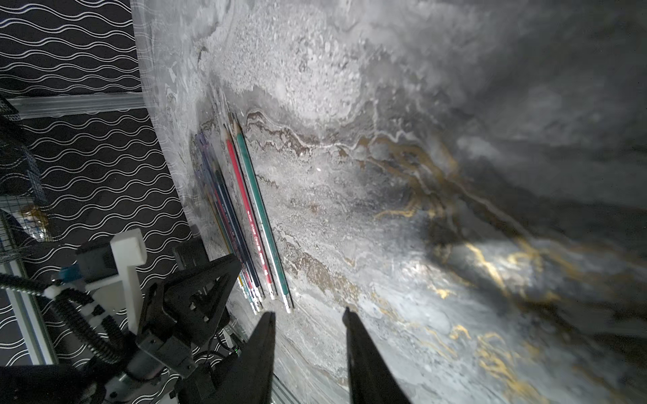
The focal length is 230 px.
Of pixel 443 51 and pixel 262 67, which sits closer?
pixel 443 51

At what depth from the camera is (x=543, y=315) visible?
7.1cm

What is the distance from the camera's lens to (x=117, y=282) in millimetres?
219

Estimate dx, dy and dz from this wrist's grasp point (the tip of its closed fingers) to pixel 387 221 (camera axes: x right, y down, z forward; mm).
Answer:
(35, -40, 12)

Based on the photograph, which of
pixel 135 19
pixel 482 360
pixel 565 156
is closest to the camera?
pixel 565 156

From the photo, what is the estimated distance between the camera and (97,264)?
0.213m

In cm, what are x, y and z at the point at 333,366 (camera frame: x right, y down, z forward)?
(1.7, 13.7, 19.7)

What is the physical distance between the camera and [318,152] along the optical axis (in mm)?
132

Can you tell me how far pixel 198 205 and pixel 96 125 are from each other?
1.761 ft

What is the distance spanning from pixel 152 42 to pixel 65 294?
379 mm

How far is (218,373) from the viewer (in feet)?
1.634

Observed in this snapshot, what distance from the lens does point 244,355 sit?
70 mm

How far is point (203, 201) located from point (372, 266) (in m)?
0.391

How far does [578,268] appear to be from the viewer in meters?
0.062

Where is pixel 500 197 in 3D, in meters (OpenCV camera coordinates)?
(0.059, 0.000, 0.070)

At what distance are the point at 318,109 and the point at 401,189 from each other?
0.059m

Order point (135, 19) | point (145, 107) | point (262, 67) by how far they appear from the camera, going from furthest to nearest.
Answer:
point (145, 107), point (135, 19), point (262, 67)

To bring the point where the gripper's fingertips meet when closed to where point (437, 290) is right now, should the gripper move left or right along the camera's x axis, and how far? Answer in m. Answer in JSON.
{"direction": "right", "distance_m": 0.053}

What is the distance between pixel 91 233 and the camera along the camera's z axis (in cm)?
65.3

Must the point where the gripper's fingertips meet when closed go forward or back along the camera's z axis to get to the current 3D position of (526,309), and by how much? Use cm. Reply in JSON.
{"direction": "back", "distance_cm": 2.1}

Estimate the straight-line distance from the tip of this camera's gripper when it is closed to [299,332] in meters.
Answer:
0.165

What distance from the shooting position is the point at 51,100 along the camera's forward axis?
2.091ft

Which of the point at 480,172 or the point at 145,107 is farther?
the point at 145,107

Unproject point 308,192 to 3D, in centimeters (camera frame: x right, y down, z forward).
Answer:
(-0.3, -0.3, 15.1)

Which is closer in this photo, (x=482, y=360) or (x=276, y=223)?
(x=482, y=360)

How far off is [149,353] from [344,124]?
0.266 metres

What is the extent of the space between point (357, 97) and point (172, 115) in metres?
0.454
